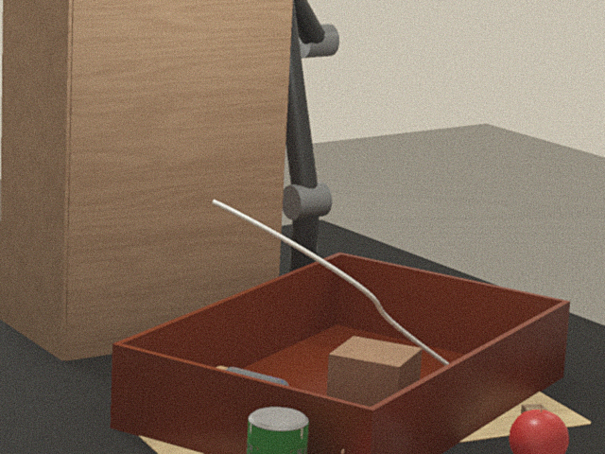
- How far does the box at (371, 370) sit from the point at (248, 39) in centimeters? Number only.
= 57
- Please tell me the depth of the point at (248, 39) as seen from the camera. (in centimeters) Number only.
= 291
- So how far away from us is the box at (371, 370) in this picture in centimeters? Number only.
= 266
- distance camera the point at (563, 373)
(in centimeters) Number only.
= 292
